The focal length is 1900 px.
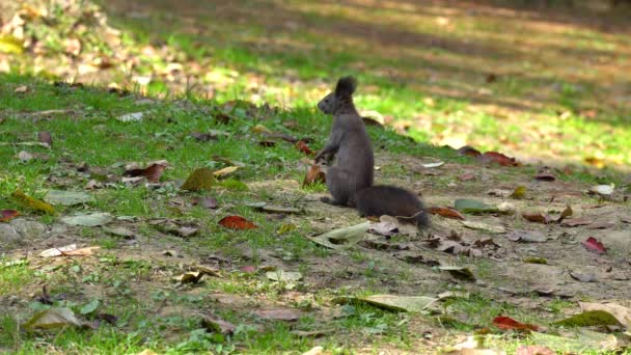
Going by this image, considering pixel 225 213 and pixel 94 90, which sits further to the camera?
pixel 94 90

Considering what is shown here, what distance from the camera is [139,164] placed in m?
11.3

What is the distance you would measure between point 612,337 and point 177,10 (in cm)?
2333

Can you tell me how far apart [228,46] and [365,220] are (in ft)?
50.4

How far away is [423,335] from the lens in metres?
7.27

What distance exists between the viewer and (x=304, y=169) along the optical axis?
1225cm

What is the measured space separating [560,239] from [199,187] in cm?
200

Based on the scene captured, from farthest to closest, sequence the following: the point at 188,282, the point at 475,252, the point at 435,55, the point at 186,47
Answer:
the point at 435,55
the point at 186,47
the point at 475,252
the point at 188,282

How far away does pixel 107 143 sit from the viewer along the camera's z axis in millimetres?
12305

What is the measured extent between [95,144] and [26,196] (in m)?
2.95

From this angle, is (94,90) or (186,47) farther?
(186,47)

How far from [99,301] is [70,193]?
2610 mm

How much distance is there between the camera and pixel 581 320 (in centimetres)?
778

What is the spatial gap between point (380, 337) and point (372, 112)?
9583 millimetres

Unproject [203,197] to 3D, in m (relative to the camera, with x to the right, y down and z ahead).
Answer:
(-0.60, 0.11, 10.19)

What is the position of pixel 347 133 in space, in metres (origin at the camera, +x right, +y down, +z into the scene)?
(0.19, -0.26, 11.27)

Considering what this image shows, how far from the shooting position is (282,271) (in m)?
8.26

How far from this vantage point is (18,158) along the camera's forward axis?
36.4 feet

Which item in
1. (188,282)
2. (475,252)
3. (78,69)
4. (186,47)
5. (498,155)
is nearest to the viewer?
(188,282)

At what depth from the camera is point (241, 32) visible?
1110 inches

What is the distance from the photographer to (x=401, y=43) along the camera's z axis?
30797 millimetres

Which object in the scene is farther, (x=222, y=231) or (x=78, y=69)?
(x=78, y=69)

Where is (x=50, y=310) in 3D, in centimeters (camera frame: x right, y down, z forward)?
(-96, 48, 685)
